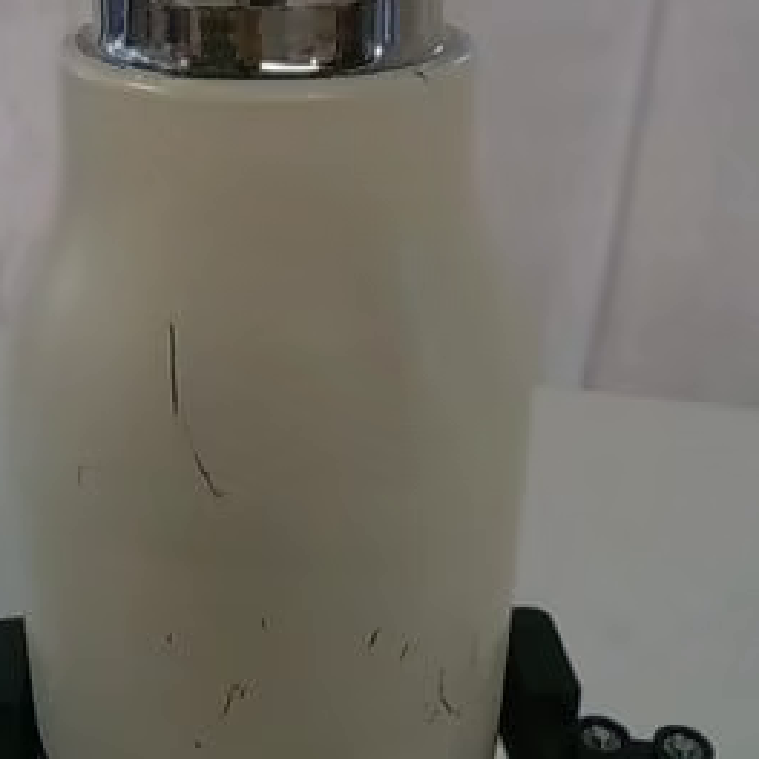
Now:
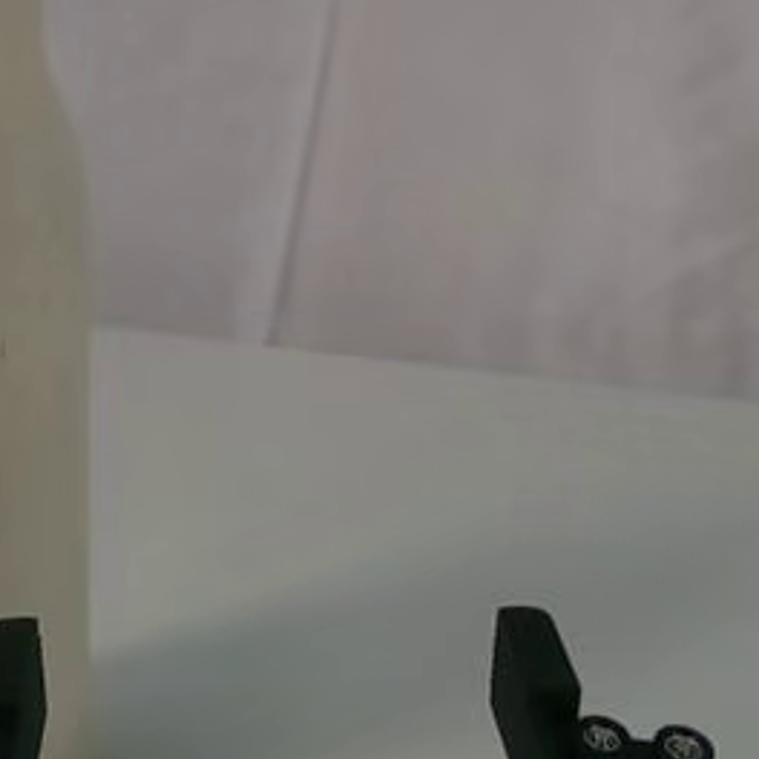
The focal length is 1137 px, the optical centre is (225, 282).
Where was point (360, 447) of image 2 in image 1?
[746, 561]
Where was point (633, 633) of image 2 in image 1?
out of view
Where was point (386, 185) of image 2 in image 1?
[746, 181]
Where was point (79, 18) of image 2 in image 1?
out of view
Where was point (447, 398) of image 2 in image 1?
out of view
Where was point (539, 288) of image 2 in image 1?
out of view
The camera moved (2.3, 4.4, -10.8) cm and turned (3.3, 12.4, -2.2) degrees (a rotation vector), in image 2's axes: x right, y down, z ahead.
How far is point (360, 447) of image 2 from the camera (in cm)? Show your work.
Match in image 1: (746, 561)
Lens distortion: small
With the camera's turn undone = (746, 561) rotated by (-3.3, -12.4, 2.2) degrees = (465, 624)
Disparity in y = 624 - 447 = 177 px
Pixels from centre = 624 - 282 = 342 px
Depth = (focal length * move down - pixels from centre * move ahead) / disparity = (1137 * 4.4 - 342 * (-10.8)) / 177 = (5002.8 - (-3693.6)) / 177 = 8696.4 / 177 = 49.1 cm
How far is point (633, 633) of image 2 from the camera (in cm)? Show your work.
Match in image 1: out of view, so can't triangulate
Estimated depth ~ 36.2 cm
